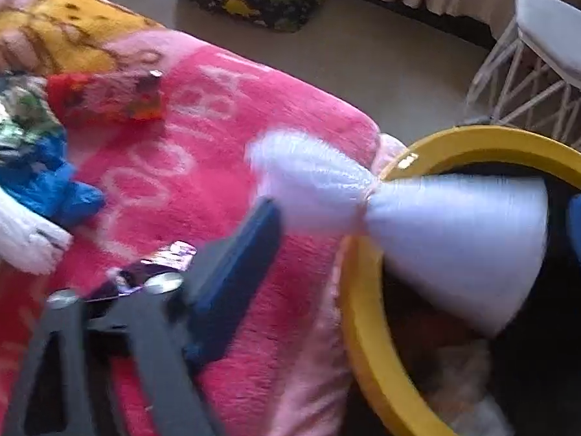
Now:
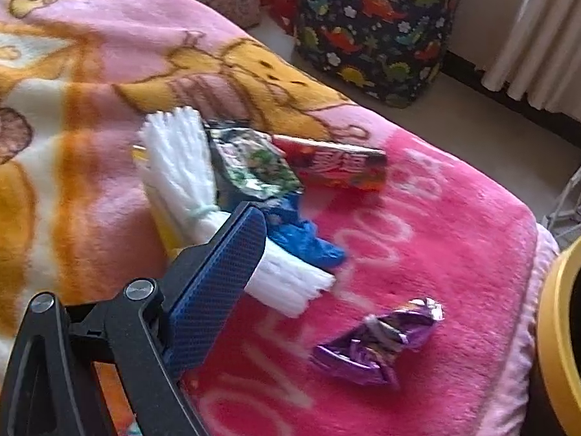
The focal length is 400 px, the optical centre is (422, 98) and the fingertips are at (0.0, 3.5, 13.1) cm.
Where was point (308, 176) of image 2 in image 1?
[79, 114]
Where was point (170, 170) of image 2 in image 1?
out of view
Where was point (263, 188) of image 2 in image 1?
[19, 136]
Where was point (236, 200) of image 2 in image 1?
out of view
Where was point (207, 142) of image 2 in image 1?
out of view
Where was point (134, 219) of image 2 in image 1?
out of view
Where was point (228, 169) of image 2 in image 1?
out of view
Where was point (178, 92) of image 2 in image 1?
out of view
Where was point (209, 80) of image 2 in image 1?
[8, 36]
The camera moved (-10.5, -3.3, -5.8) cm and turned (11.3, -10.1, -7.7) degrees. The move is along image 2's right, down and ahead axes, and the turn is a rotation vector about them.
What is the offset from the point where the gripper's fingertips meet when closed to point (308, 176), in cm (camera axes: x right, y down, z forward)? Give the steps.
In image 1: (79, 114)
Lens distortion: too large to triangulate
Depth by eye: about 28.1 cm
Right of the camera: about -8.4 cm
Down from the camera: about 5.7 cm
From the fingertips = (right, down, depth) - fingertips = (-8.4, 5.7, 28.1) - (0.0, 3.5, 13.1) = (-8.4, 2.2, 15.0) cm
Between the fingers? no
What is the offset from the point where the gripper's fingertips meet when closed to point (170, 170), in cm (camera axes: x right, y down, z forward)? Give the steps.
In image 1: out of view, so can't triangulate
Depth by eye: about 18.0 cm
Right of the camera: about -13.5 cm
Down from the camera: about 3.8 cm
From the fingertips = (right, down, depth) - fingertips = (-13.5, 3.8, 18.0) - (0.0, 3.5, 13.1) = (-13.5, 0.3, 4.9) cm
Between the fingers? no
